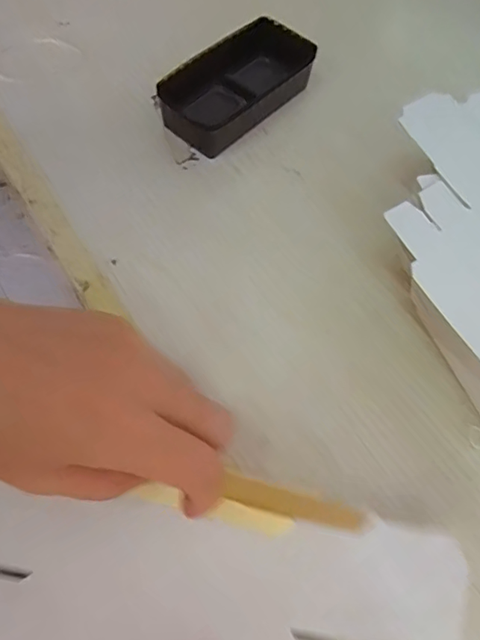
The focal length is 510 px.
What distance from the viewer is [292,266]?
1.053ft

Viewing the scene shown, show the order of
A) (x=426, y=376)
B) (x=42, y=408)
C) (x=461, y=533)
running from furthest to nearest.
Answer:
(x=426, y=376) → (x=461, y=533) → (x=42, y=408)

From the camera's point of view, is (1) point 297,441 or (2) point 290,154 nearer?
(1) point 297,441

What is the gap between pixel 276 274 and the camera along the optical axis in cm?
31.7

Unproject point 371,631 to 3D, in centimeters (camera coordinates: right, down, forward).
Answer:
(5.6, 13.3, 21.6)

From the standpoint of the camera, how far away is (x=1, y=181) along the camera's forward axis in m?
1.246

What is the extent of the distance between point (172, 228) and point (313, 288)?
0.098 metres

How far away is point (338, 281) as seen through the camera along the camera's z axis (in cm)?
31.8

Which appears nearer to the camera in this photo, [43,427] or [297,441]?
[43,427]

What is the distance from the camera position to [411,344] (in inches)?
11.61

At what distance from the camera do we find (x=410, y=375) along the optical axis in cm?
28.5

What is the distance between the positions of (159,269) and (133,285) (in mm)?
18

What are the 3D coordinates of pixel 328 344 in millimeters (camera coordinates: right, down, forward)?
(51, 14, 295)

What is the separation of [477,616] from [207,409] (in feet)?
0.516

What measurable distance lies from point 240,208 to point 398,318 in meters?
0.123

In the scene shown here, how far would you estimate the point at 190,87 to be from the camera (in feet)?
1.148

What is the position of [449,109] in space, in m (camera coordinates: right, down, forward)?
(0.126, -0.126, 0.304)

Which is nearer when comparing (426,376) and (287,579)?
(287,579)

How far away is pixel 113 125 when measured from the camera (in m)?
0.456

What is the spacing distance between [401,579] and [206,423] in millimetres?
114

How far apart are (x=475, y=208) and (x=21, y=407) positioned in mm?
249

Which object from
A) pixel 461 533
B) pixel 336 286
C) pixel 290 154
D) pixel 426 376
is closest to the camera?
pixel 461 533

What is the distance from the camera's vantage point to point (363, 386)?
28.1 centimetres
